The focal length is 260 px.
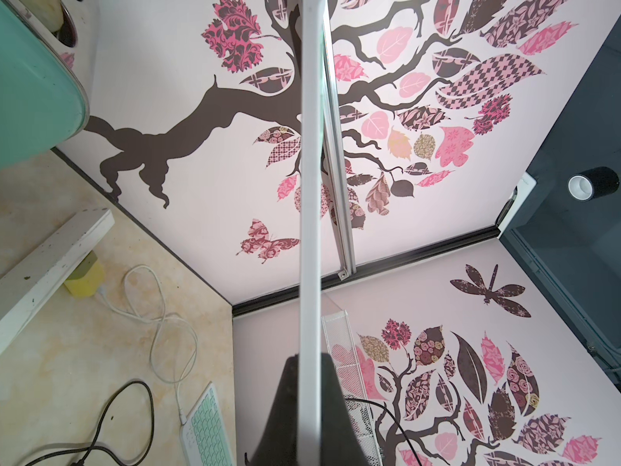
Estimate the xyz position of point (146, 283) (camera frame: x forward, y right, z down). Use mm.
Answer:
(493, -314, 89)

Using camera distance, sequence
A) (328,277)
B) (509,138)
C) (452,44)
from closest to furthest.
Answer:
(452,44) → (509,138) → (328,277)

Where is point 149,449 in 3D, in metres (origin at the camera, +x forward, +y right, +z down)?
(0.409, -0.252, 0.314)

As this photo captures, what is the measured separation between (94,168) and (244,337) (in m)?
0.661

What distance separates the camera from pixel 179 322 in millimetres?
566

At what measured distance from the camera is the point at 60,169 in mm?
369

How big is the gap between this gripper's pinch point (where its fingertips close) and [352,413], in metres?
0.781

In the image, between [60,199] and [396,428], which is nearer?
[60,199]

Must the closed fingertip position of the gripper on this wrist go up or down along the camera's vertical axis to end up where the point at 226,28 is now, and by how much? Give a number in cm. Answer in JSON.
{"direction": "up", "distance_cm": 31.1}

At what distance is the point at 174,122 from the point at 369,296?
0.741 m

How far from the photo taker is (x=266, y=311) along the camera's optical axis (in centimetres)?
94.4

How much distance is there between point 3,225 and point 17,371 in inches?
5.87

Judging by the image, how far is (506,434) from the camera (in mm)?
659

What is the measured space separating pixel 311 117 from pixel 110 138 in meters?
0.501

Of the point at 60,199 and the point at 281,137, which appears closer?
the point at 60,199

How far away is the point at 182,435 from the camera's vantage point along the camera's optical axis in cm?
48.7

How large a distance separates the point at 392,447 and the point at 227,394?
0.445 m

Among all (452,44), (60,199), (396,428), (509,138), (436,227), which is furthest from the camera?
(436,227)

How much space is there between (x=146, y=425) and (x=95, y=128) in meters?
0.446

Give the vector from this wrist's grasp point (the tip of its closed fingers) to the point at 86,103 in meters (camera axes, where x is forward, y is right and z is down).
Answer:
(0.114, -0.187, -0.149)

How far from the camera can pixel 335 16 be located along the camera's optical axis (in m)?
0.370

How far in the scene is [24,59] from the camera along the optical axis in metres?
0.162

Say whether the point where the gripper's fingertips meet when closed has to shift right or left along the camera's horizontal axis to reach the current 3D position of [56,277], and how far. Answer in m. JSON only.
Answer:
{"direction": "left", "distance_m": 0.285}

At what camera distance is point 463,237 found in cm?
93.3

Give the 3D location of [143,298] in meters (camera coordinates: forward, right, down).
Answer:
(0.475, -0.309, 0.111)

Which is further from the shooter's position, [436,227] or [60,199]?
[436,227]

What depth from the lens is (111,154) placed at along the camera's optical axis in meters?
0.432
